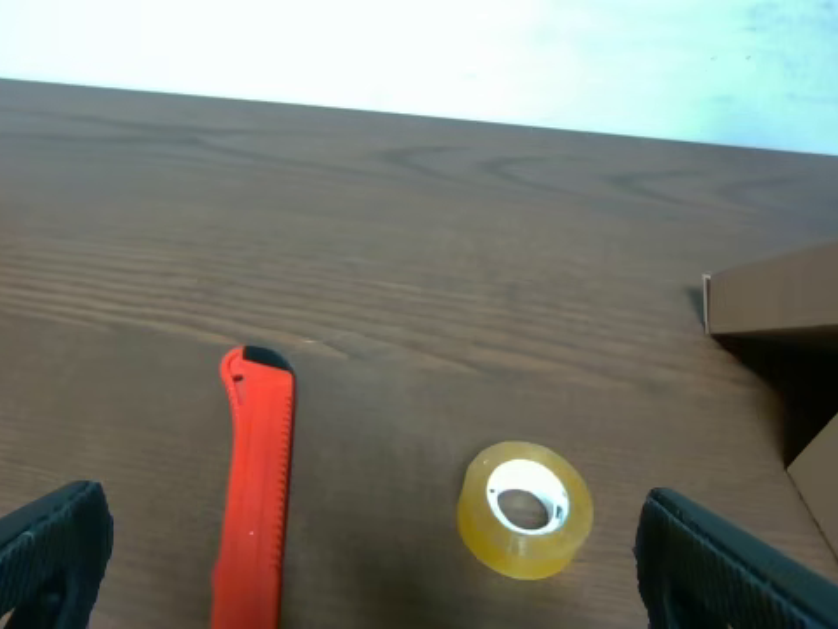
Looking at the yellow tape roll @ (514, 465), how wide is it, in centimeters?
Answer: 5.2
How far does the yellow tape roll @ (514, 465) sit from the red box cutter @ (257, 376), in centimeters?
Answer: 12.9
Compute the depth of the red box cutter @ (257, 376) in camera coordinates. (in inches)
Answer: 11.1
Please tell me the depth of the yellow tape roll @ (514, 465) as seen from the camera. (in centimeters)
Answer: 25.2
